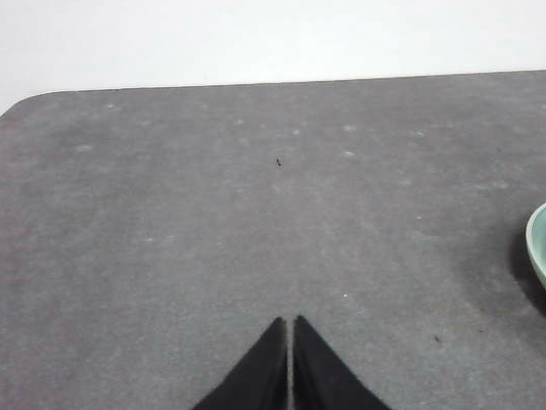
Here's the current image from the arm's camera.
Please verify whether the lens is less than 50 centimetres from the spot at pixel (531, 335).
yes
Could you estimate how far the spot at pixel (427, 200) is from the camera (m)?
0.404
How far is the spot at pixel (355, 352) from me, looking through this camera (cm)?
26.3
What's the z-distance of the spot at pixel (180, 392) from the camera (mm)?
245
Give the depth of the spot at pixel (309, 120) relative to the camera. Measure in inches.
22.6
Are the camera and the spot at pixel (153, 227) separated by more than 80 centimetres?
no
